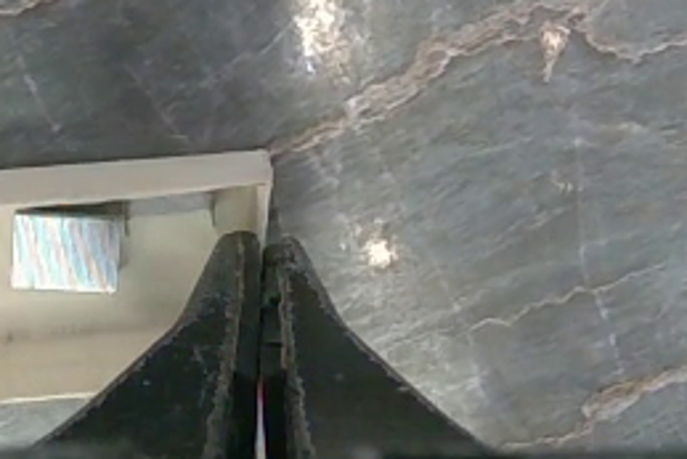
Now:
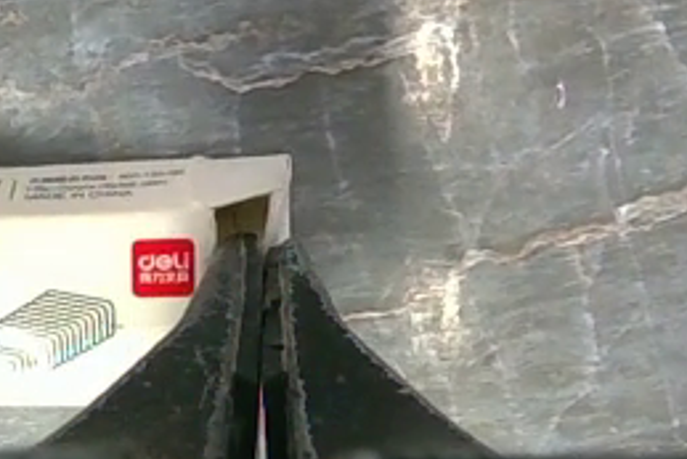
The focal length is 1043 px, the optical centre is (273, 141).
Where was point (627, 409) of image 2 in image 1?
[404, 303]
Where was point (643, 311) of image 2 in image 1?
[396, 202]
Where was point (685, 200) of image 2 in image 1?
[412, 82]
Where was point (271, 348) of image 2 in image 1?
on the gripper
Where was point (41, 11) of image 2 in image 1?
out of view
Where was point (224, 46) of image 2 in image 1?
out of view
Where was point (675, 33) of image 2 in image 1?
out of view
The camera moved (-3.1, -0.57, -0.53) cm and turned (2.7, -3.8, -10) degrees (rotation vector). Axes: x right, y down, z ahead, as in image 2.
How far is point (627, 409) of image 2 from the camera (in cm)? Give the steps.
Match in image 1: (404, 303)
Lens distortion: small
With the camera's turn undone = (404, 303) rotated by (-2.7, 3.8, 10) degrees = (441, 382)
Parallax in x = 441 − 627 = -186 px
Pixels from centre = 441 − 273 = 168 px
Depth = (focal length × move right − pixels from centre × move ahead) ÷ parallax = (1043 × (-3.1) − 168 × (-0.53)) ÷ (-186) = (-3233.3 − (-89.04)) ÷ (-186) = -3144.26 ÷ (-186) = 16.9 cm
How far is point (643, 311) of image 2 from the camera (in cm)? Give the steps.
Match in image 1: (396, 202)
Lens distortion: small
With the camera's turn undone = (396, 202) rotated by (-2.7, 3.8, 10) degrees = (450, 279)
Parallax in x = 450 − 643 = -193 px
Pixels from centre = 450 − 273 = 177 px
Depth = (focal length × move right − pixels from centre × move ahead) ÷ parallax = (1043 × (-3.1) − 177 × (-0.53)) ÷ (-193) = (-3233.3 − (-93.81)) ÷ (-193) = -3139.49 ÷ (-193) = 16.3 cm
